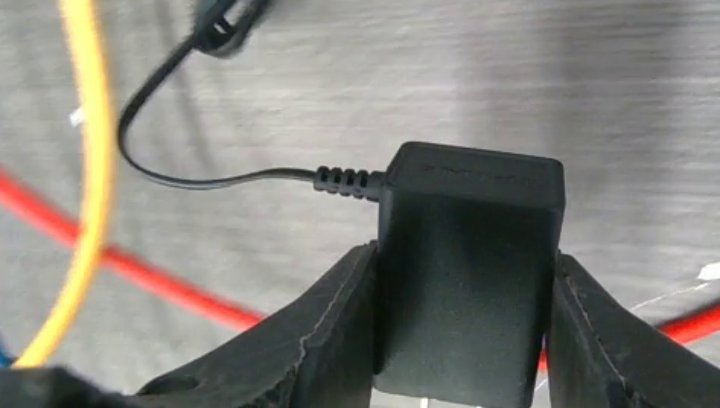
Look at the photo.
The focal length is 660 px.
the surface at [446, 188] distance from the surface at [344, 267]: 3 centimetres
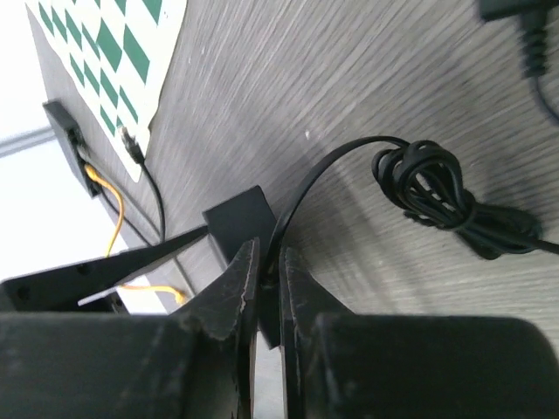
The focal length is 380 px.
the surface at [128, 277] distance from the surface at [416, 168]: 18 centimetres
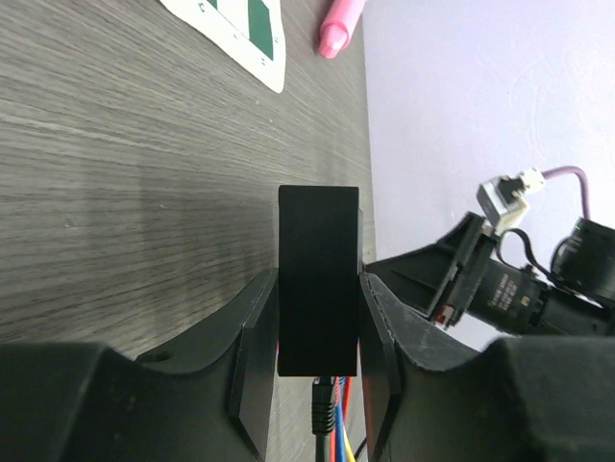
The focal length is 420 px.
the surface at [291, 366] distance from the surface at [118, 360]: 11 centimetres
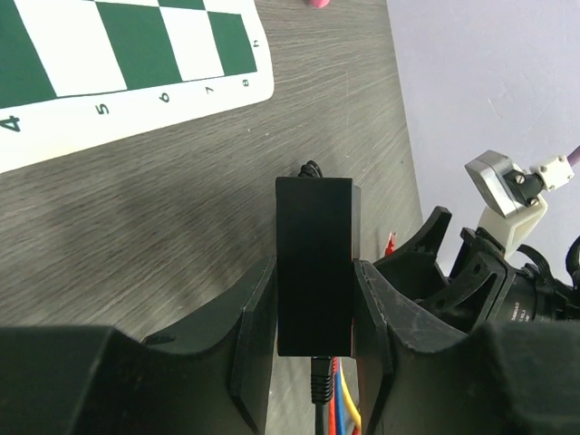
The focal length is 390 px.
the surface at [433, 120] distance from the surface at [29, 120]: 61 centimetres
